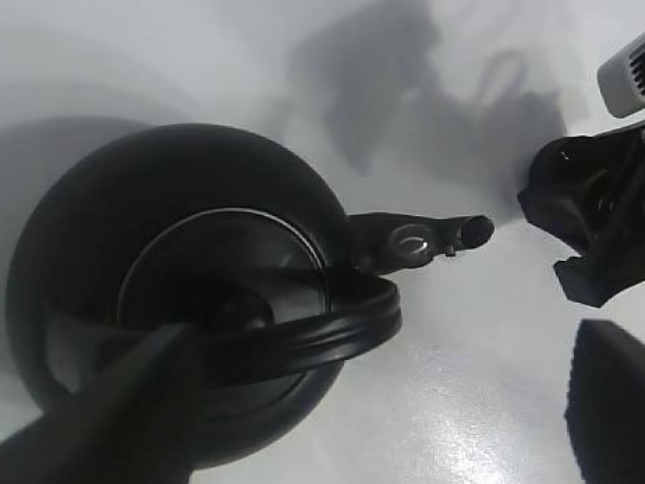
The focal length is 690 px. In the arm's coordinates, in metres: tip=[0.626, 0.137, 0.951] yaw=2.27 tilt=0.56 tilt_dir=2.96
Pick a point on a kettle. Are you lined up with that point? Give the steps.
Kettle: at (170, 276)
Going straight down, the gripper lands at: (214, 278)
Error right in the image ≈ -0.014 m
Error up in the image ≈ 0.001 m
Image right, in the arm's axes = (cos(yaw), sin(yaw)) = (cos(2.27), sin(2.27)) = (-0.644, 0.765)
Image up, in the arm's axes = (-sin(yaw), cos(yaw)) = (-0.765, -0.644)
Move = error right × image right + error up × image up = -0.014 × (-0.644, 0.765) + 0.001 × (-0.765, -0.644) = (0.008, -0.011) m
Goal = tip + move = (0.626, 0.137) + (0.008, -0.011) = (0.634, 0.126) m
Distance to move = √(0.008² + (-0.011)²) = 0.014 m
Lined up (within 0.02 m)? 0.014 < 0.02, so yes
